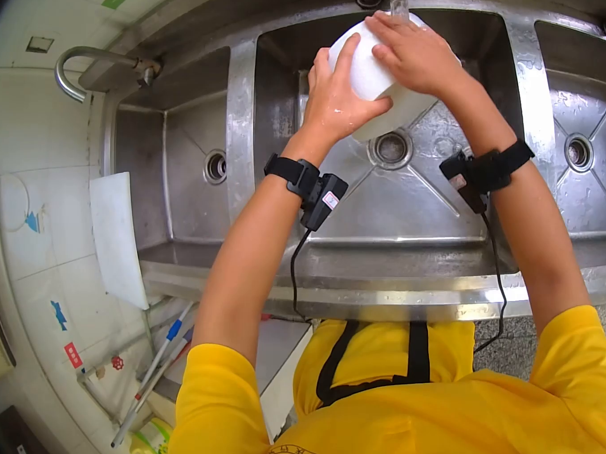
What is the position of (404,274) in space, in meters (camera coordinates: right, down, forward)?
(0.180, 0.087, 0.463)

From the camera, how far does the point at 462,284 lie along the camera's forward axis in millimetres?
399

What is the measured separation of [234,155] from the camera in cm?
51.9

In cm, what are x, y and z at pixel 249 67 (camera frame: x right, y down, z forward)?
(-12.4, -31.7, 48.0)

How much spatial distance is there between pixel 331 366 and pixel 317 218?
23.7cm

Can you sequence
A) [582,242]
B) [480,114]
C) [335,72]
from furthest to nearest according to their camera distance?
[582,242] → [335,72] → [480,114]

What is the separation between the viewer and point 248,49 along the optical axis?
0.474 meters

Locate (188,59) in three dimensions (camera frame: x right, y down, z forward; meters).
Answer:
(-0.313, -0.413, 0.557)

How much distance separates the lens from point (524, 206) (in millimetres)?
183

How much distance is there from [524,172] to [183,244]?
973 mm

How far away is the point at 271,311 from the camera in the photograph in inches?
20.85

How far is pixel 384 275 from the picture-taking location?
0.473m

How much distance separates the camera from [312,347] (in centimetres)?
52.0

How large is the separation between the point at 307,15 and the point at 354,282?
1.714ft

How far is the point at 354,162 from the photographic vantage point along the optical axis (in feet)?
2.218

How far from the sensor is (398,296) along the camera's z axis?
438 millimetres

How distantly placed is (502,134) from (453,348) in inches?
13.70

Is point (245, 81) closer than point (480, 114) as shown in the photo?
No

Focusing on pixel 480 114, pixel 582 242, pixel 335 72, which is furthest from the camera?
pixel 582 242

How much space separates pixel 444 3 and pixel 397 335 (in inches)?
23.91

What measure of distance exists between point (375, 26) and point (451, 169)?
0.196m
